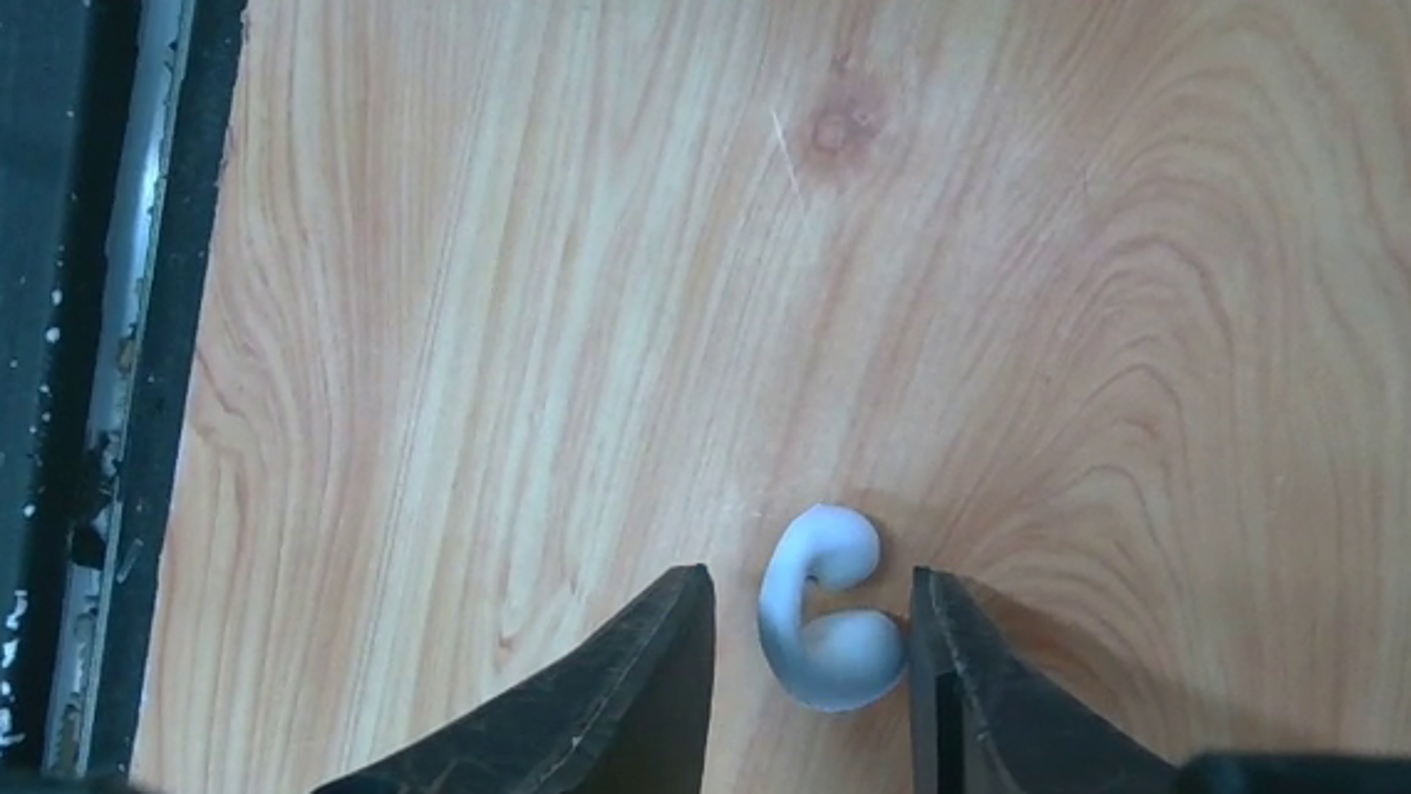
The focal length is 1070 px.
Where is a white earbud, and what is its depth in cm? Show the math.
Location: (831, 658)
Endpoints: (802, 513), (846, 709)
Span in pixels = √((846 - 802)² + (709 - 513)²) = 201 px
Physical span ≈ 2.9 cm
Distance = focal length · physical span / span in pixels = 1070 · 2.9 / 201 = 15.4 cm
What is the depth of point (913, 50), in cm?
14.7
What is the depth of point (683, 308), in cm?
16.3
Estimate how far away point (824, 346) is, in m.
0.155
